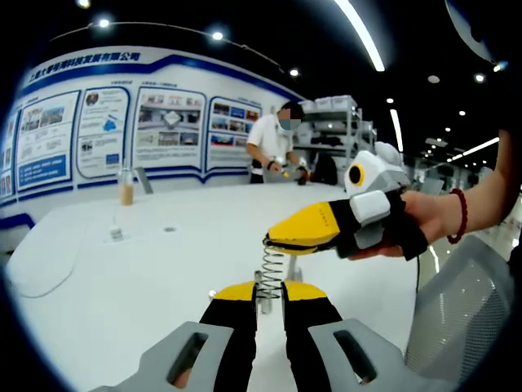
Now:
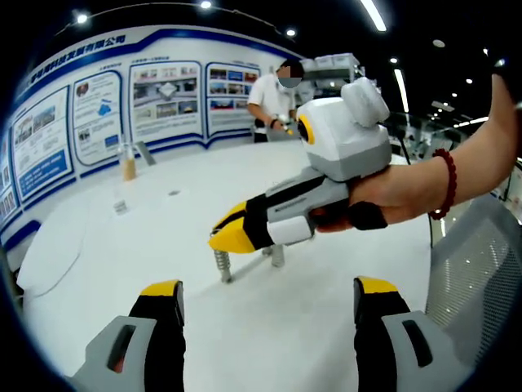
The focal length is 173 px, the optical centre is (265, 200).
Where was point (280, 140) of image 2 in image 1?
[275, 182]
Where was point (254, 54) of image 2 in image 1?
[258, 92]
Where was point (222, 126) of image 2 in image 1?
[220, 163]
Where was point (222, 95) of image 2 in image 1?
[223, 131]
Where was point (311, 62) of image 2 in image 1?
[311, 104]
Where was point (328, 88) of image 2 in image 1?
[326, 130]
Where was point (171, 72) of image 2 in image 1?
[177, 100]
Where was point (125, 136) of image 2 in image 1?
[126, 160]
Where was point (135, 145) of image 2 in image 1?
[135, 170]
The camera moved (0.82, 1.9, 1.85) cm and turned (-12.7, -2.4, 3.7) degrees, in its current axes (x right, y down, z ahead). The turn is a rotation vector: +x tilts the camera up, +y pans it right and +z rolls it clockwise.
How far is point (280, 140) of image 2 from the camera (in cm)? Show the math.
Same point in image 1: (275, 182)
Lens distortion: small
Corrected for the turn = (275, 182) rotated by (12.7, 2.4, -3.7) degrees = (280, 141)
Parallax in y = 141 - 140 = 1 px, too small to triangulate
Depth by eye ≈ 154.1 cm
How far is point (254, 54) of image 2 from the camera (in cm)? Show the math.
Same point in image 1: (258, 92)
Lens distortion: too large to triangulate
Depth by eye ≈ 206.8 cm
